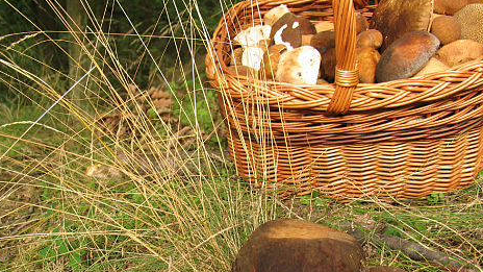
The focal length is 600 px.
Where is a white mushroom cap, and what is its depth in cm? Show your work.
Pixel: (299, 66)
Opposite edges: (276, 75), (320, 57)
Size in the image = √((320 - 276)² + (75 - 57)²) = 48 px
True size ≈ 6.2 cm
Distance from the camera = focal length × true size / size in the image = 600 × 6.2 / 48 = 77.5 cm
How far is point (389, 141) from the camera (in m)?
0.76
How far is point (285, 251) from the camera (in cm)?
53.5
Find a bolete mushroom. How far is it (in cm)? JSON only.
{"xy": [296, 267], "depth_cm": 52.9}
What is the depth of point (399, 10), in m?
0.82
